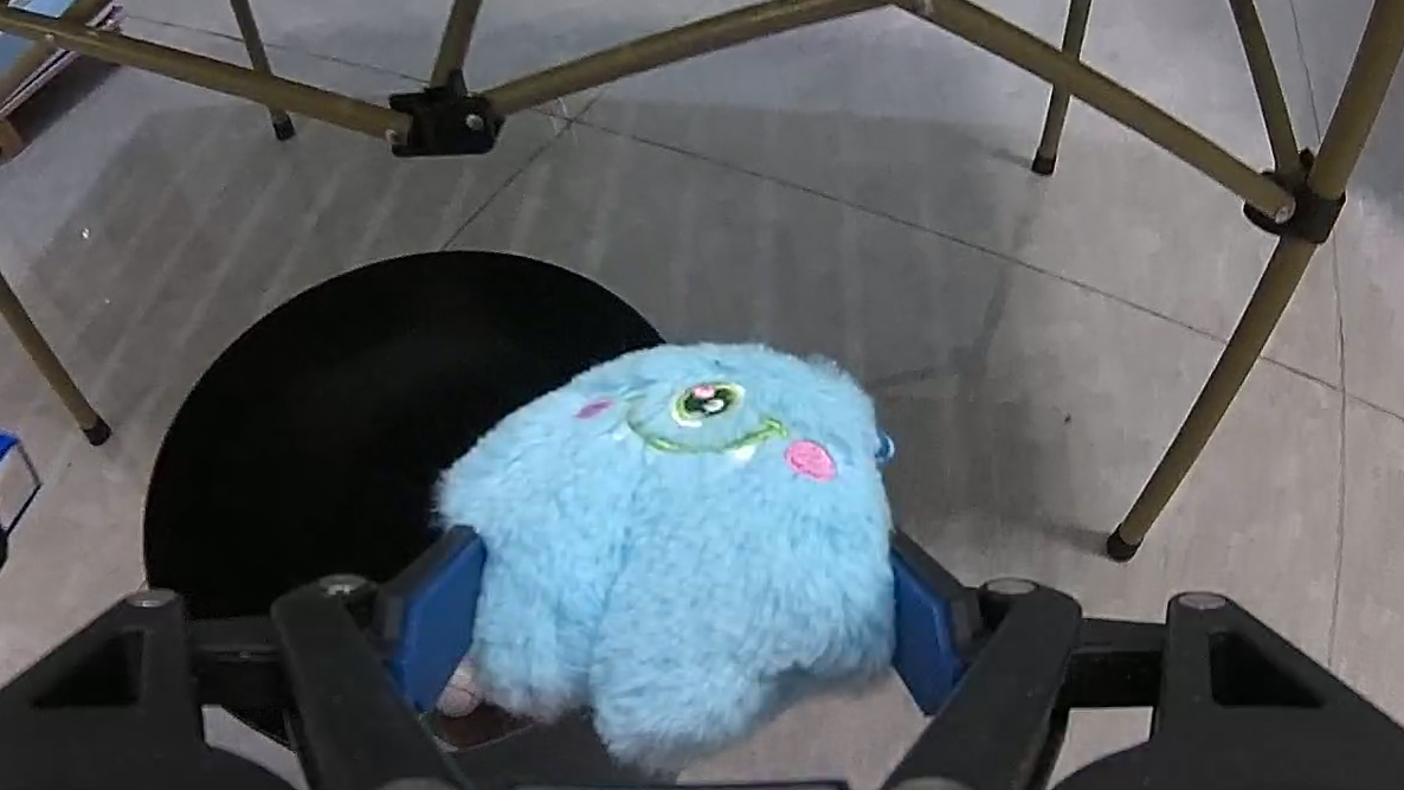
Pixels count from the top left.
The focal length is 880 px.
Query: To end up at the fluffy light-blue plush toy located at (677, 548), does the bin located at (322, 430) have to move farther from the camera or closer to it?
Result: Closer
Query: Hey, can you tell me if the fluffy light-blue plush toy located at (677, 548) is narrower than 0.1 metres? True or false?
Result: True
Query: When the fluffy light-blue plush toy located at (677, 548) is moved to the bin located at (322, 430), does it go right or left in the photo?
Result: Left
